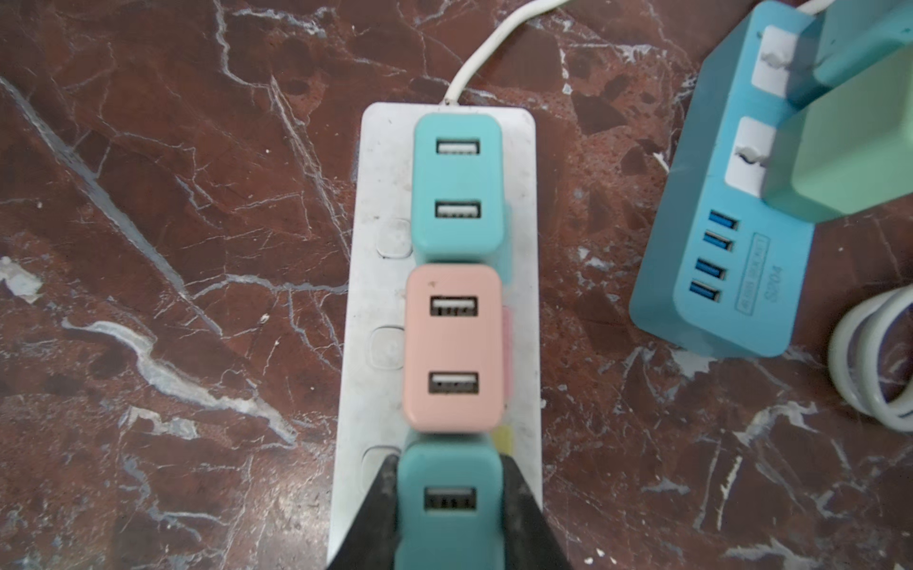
### What's the camera's distance to the teal USB plug seen at (450, 498) in mm? Roughly is fine.
77

### Tell me the width of the pink plug seen at (453, 346) in the real world. (in mm) Roughly is fine.
26

### The pink plug seen at (453, 346) and the teal USB plug seen at (450, 498): distance in mm? Roughly is fine.
34

### Which has the lower depth value, the pink plug seen at (453, 346) or the white power strip seen at (365, 296)?
pink plug

